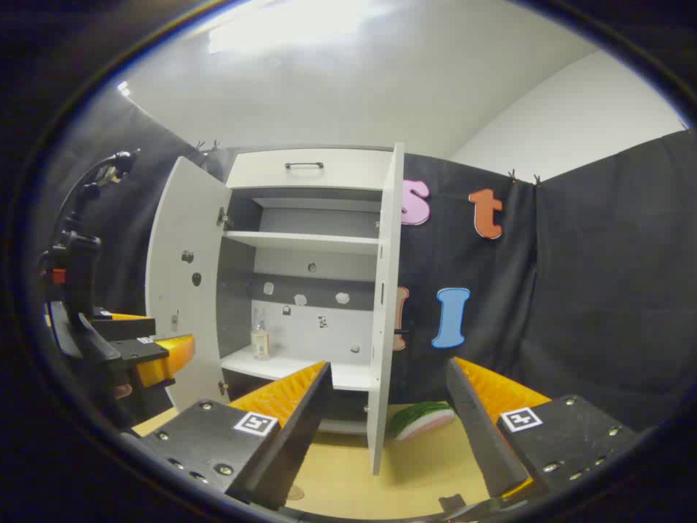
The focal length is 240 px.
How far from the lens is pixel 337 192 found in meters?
0.62

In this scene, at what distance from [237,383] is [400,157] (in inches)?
34.49

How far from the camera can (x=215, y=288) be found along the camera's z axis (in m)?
0.59

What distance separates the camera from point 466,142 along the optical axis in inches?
79.04

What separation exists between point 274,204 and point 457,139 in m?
2.26

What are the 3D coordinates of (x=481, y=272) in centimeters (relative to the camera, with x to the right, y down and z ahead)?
(56.9, 5.4, 88.1)

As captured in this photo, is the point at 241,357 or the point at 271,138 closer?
the point at 241,357

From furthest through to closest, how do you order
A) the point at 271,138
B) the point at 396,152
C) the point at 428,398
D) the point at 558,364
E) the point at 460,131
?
the point at 271,138
the point at 460,131
the point at 428,398
the point at 558,364
the point at 396,152

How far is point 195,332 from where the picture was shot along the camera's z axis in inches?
19.03

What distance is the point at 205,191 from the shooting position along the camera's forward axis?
48.3 cm

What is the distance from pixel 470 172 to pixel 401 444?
4.538 feet

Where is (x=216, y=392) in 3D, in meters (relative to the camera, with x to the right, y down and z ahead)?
(-0.428, 0.439, 0.522)

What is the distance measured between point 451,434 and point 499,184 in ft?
4.35

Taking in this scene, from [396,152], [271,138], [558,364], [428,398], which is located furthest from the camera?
[271,138]

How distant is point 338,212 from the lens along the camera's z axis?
85.8 cm

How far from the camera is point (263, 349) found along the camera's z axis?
705mm

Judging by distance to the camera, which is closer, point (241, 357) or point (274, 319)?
point (241, 357)

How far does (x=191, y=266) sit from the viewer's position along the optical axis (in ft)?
1.55

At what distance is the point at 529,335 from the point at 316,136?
9.099 ft

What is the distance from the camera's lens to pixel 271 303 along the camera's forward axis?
2.732 ft

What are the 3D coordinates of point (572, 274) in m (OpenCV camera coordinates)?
(0.903, 0.053, 0.620)

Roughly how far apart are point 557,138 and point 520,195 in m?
0.62

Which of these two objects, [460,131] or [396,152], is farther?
[460,131]
